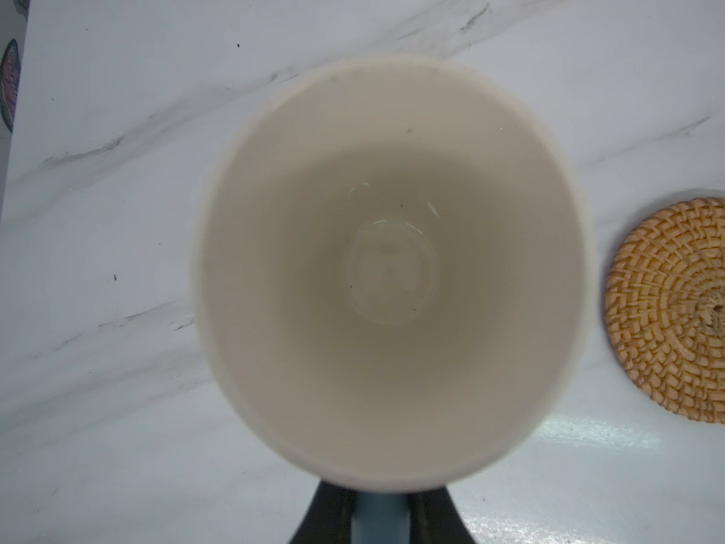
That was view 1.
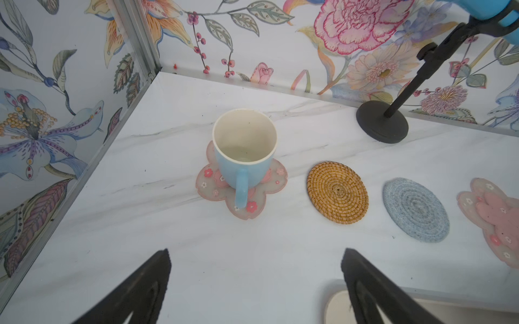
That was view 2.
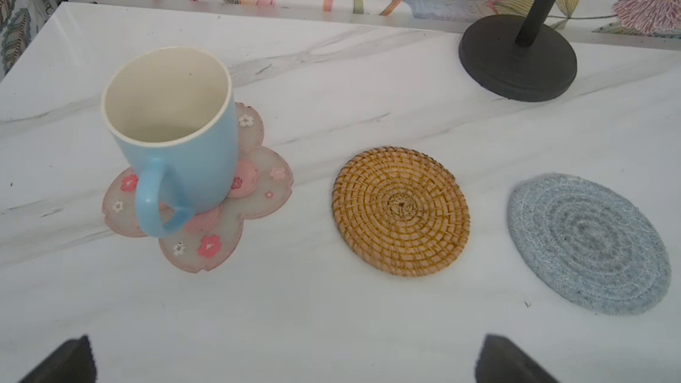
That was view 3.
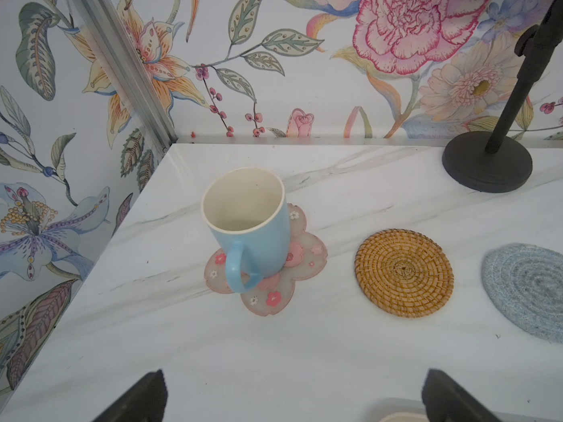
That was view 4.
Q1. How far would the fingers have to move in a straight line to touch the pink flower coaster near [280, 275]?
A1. 24 cm

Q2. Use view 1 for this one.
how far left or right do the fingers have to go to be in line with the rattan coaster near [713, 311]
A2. Right: 17 cm

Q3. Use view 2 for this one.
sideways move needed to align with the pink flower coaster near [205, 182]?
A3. Left: 8 cm

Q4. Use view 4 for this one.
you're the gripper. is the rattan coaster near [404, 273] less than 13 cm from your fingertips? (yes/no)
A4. No

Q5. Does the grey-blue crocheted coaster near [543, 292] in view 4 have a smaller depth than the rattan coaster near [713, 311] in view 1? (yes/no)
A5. No

